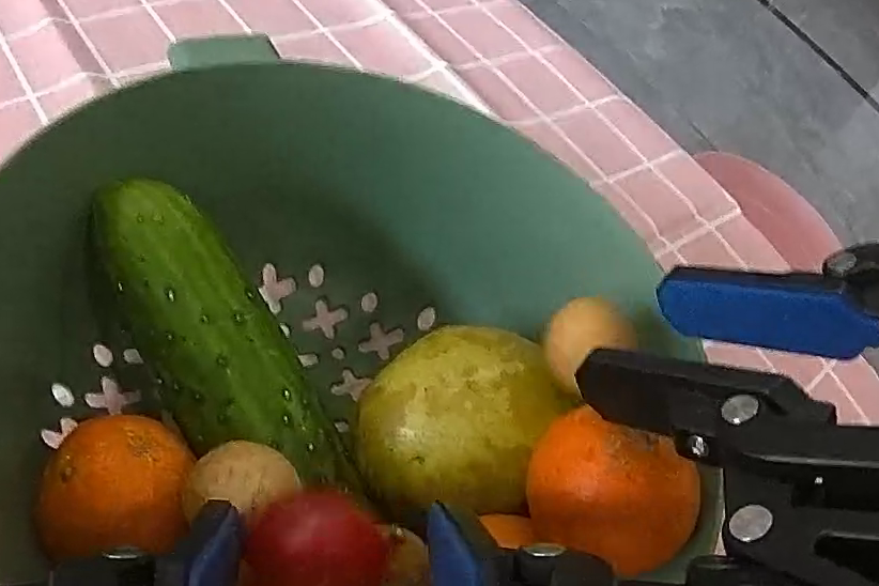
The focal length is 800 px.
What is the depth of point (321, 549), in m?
0.15
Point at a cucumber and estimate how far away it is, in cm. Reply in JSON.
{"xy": [201, 332], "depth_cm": 19.7}
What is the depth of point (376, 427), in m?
0.20
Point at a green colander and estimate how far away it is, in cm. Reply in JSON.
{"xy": [328, 147], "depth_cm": 24.4}
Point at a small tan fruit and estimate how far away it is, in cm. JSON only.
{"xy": [235, 473], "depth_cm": 17.0}
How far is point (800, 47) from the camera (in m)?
1.53
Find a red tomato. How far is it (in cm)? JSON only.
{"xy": [318, 546], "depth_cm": 14.9}
